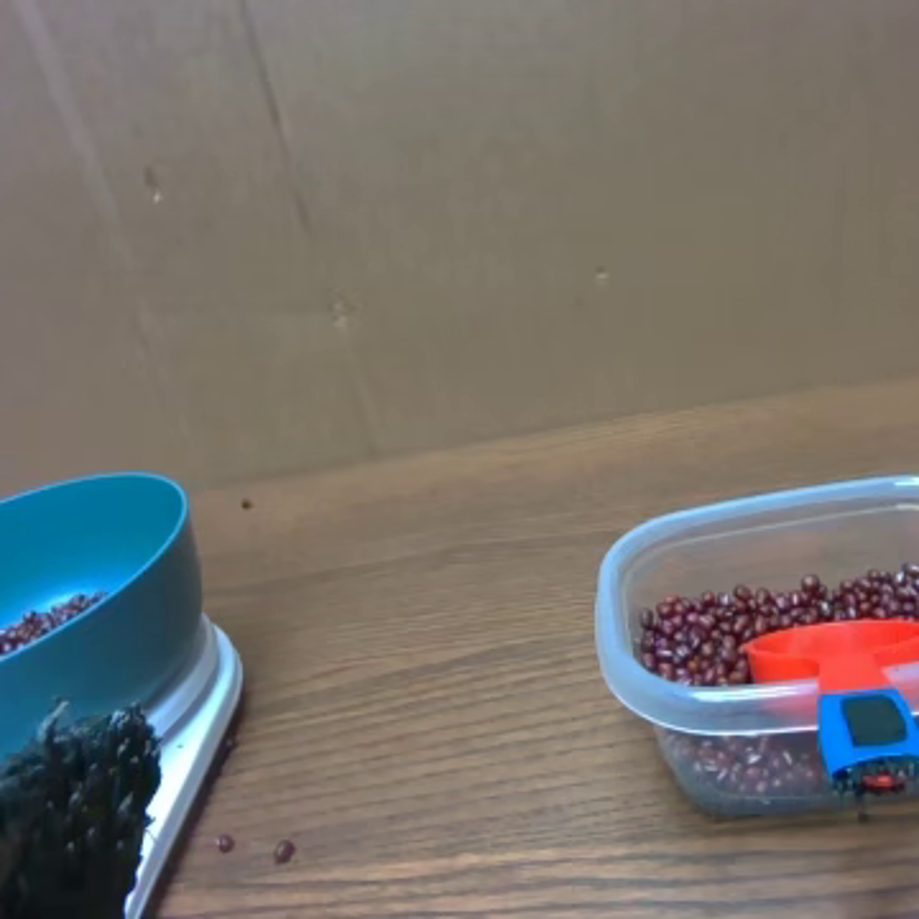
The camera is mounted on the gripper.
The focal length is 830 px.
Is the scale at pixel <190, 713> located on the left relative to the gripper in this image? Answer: yes
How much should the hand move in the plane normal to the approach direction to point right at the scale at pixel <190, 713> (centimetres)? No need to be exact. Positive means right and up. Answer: (-17, -19)
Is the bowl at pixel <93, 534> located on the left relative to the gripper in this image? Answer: yes
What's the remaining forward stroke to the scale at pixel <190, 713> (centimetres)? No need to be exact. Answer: 21
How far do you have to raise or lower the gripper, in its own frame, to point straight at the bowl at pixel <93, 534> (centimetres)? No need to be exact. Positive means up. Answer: -15
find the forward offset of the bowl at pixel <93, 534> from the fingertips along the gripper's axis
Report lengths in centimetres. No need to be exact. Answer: 30
